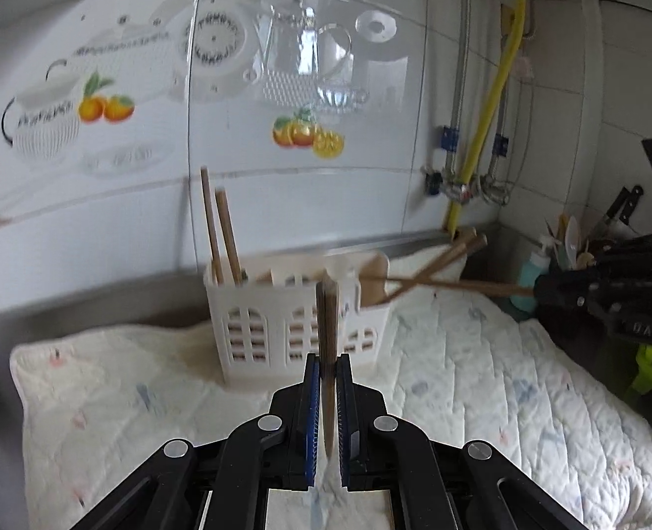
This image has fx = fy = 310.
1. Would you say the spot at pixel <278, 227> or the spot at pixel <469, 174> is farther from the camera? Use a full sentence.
Depth comparison of the spot at pixel <278, 227> and the spot at pixel <469, 174>: the farther is the spot at pixel <469, 174>.
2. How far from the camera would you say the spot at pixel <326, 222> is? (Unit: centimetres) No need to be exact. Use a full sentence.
The z-distance from the camera to the spot at pixel <326, 222> is 43 cm.
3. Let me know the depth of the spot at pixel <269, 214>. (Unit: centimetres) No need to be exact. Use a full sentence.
The camera's distance to the spot at pixel <269, 214> comes out to 38 cm.
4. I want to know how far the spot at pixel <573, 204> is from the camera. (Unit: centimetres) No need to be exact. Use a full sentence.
The spot at pixel <573, 204> has a depth from the camera of 50 cm.
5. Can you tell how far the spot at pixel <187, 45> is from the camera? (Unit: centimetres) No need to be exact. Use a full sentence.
The camera depth at the spot at pixel <187, 45> is 24 cm.
